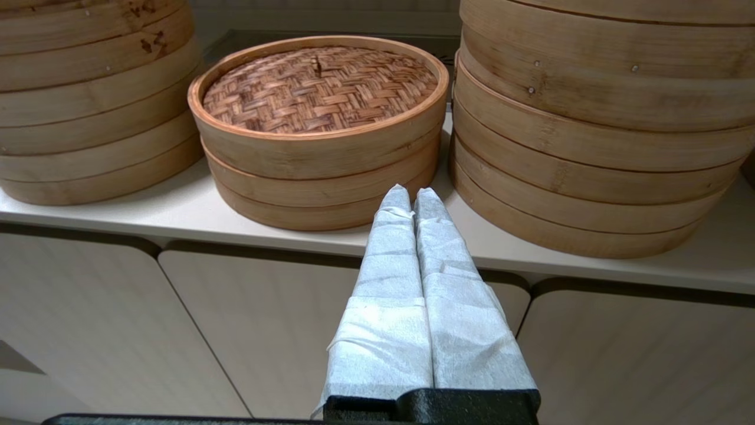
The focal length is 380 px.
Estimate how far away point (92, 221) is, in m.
0.431
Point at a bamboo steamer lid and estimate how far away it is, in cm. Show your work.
Location: (315, 107)
Edge pixels: (194, 113), (445, 102)
Size in pixels = √((445 − 194)² + (113 − 102)²) = 251 px
Real size ≈ 23.7 cm
Distance from the camera = focal length × real size ÷ size in pixels = 380 × 23.7 ÷ 251 = 35.9 cm
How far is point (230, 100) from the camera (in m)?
0.388
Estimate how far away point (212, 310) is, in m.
0.507
